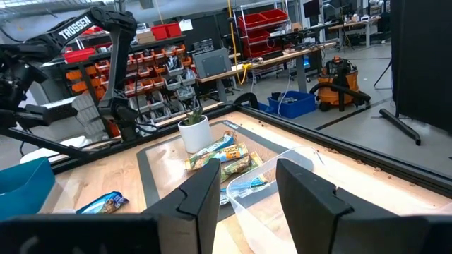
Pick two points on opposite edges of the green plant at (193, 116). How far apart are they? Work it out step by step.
True span ≈ 5.2 cm
Endpoints: (183, 122), (201, 113)
Span in the image = √((201 − 183)² + (122 − 113)²) = 20 px
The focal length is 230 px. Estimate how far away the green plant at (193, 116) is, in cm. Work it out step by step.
Distance = focal length × true span / span in the image = 230 × 5.2 / 20 = 59.8 cm
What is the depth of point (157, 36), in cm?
212.9
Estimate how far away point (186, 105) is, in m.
2.425
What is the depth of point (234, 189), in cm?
27.4
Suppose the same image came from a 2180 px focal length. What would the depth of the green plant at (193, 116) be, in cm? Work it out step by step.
Distance = focal length × true span / span in the image = 2180 × 5.2 / 20 = 566.8 cm
